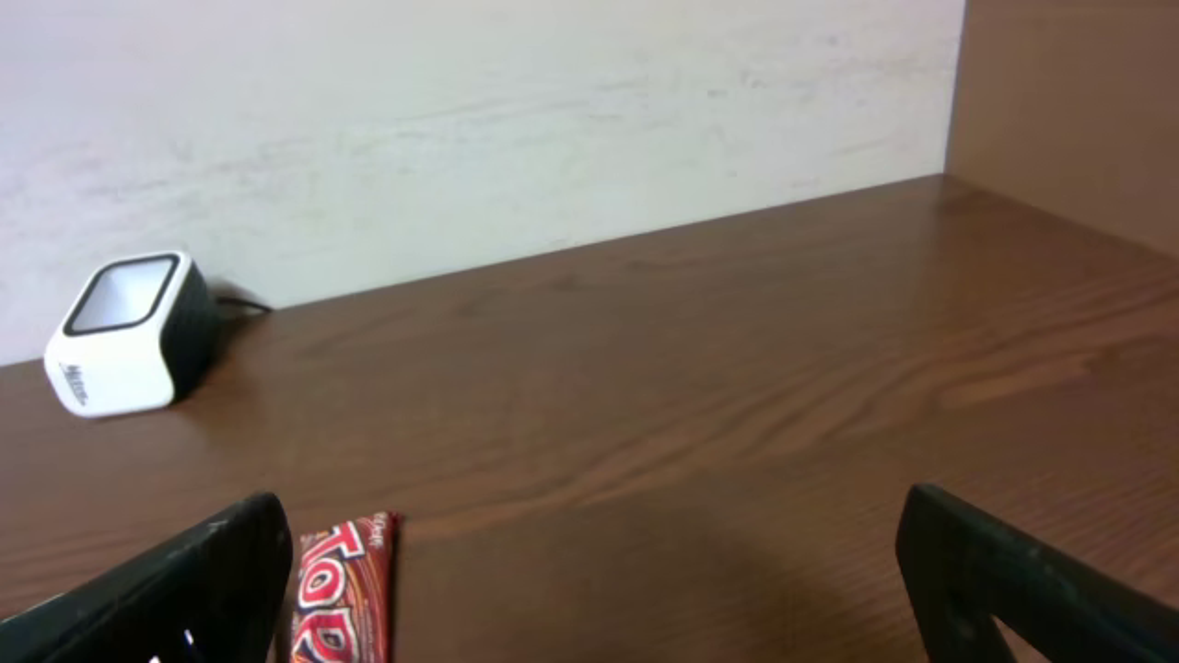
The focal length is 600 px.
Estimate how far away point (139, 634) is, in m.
0.063
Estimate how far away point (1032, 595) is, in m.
0.067
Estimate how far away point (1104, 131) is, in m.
0.470
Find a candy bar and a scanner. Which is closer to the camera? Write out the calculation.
Candy bar: at (341, 590), depth ≈ 26.3 cm
Scanner: at (126, 332), depth ≈ 43.2 cm
Depths: 26.3 < 43.2
Closer to the camera: candy bar
